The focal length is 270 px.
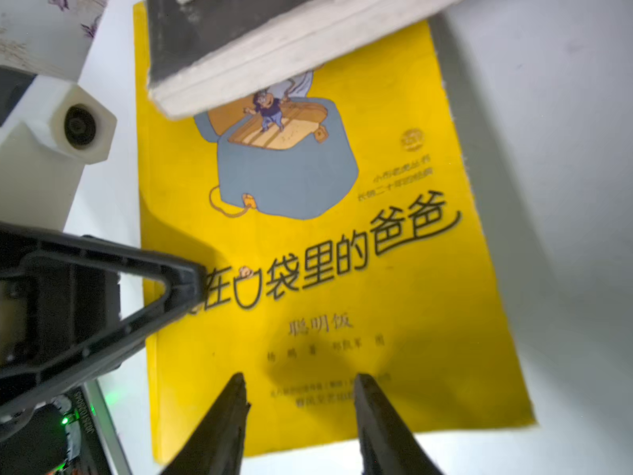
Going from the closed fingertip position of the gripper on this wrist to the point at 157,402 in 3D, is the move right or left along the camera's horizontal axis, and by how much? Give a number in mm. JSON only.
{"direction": "left", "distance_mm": 62}

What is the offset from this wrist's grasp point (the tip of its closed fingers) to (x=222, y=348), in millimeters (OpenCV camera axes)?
(-32, -7, 13)

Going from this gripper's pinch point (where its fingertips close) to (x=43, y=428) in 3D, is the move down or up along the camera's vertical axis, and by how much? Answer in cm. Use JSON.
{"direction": "down", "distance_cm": 13.1}

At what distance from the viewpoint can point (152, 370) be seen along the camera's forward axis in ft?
0.37

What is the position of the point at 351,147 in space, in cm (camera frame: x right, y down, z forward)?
(1.4, -3.4, 10.9)

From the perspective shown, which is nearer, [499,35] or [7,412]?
[7,412]

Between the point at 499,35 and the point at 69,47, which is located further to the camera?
the point at 69,47

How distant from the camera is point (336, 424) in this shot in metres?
0.10

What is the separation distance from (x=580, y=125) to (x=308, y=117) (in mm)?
106

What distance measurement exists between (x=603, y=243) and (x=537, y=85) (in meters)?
0.06

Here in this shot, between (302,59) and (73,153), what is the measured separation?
0.12 metres

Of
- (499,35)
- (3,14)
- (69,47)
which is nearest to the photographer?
(499,35)

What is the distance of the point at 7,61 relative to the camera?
27.2cm

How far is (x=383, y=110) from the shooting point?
0.351 feet

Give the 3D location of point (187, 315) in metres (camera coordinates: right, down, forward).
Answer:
(-0.057, 0.032, 0.114)

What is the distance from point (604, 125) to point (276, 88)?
0.424 ft

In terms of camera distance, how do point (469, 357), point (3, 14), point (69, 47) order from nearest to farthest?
point (469, 357), point (3, 14), point (69, 47)

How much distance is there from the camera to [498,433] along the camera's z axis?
0.12 metres

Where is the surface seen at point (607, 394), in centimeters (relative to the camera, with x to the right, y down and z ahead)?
(11.0, 5.6, 11.1)

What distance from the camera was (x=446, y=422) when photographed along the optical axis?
89mm

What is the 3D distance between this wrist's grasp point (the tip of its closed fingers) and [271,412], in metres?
0.02

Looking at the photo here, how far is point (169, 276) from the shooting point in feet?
0.35

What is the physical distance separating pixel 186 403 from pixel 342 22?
0.489 feet

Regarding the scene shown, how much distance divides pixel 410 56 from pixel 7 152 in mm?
170

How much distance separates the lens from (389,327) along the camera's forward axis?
0.315 feet

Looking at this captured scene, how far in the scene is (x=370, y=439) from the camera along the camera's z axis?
0.220ft
